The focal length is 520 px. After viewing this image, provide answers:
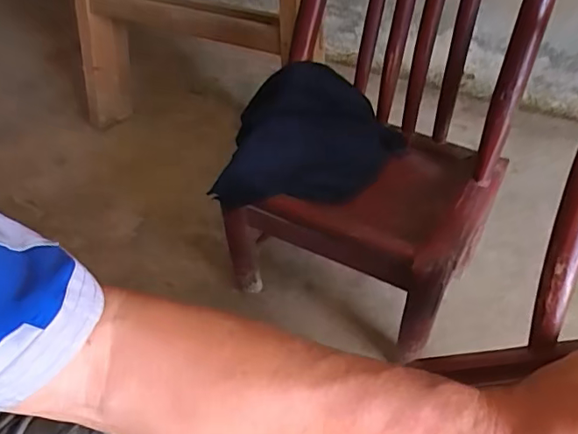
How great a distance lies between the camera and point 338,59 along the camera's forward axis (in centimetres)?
130.7

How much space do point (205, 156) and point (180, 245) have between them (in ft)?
0.981

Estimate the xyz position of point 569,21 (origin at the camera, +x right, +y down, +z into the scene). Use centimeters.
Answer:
(55.1, -38.4, 102.2)

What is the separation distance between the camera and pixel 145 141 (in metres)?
1.328

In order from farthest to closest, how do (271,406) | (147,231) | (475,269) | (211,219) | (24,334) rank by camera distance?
(211,219) > (147,231) > (475,269) > (271,406) > (24,334)

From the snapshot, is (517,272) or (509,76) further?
(517,272)

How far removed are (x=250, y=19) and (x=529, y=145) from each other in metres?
0.645

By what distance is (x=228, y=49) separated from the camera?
146.3 centimetres

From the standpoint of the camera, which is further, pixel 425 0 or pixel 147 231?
pixel 147 231

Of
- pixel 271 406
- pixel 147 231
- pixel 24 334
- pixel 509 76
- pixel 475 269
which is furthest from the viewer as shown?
pixel 147 231

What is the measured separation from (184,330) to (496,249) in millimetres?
826

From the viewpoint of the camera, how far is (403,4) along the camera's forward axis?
0.647 meters

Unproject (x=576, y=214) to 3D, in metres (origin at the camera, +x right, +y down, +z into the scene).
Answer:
(0.300, -0.002, 0.542)

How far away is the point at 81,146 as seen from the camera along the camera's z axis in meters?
1.323

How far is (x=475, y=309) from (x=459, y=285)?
4.9cm

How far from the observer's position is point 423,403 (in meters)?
0.285

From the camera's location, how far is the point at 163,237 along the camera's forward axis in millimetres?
1062

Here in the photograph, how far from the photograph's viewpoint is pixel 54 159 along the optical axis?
52.23 inches

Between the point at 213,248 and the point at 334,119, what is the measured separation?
396 mm

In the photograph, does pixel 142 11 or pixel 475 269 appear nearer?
pixel 475 269

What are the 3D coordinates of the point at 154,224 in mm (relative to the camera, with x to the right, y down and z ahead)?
(-279, 15, 1078)

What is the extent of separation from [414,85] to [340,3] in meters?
0.524

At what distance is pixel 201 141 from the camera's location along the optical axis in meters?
1.293
